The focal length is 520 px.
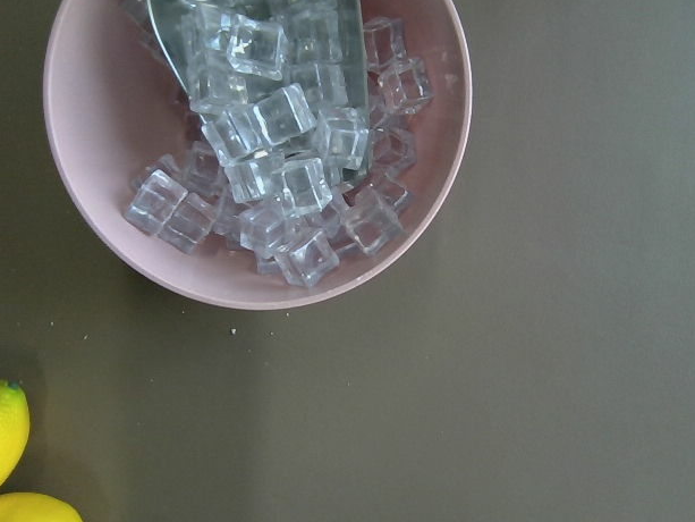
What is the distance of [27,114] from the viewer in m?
0.341

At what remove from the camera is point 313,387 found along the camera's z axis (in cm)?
35.4

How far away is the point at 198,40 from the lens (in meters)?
0.252

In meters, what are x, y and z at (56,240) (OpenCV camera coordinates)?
(-0.193, -0.014, 0.347)

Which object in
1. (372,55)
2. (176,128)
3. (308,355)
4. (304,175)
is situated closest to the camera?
(304,175)

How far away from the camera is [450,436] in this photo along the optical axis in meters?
0.356

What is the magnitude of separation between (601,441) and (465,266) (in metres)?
0.152

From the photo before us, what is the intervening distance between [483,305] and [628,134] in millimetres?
146

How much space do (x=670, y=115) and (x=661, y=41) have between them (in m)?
0.048

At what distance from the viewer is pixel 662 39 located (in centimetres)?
33.7

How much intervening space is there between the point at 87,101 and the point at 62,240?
11.9cm

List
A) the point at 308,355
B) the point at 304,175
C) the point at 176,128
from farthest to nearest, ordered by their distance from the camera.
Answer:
1. the point at 308,355
2. the point at 176,128
3. the point at 304,175

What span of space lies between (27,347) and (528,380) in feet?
1.106

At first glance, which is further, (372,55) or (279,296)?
(372,55)

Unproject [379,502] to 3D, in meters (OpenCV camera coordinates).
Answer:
(0.022, 0.164, 0.359)

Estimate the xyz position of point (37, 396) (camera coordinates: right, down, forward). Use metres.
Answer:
(-0.209, 0.092, 0.354)

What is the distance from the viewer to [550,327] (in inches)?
13.78

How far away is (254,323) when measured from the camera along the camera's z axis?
13.81 inches

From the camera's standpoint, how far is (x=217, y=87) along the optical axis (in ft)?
0.826

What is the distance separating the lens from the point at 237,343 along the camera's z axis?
1.154 feet

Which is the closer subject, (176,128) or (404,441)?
(176,128)

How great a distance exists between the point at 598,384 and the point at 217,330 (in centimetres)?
25.8
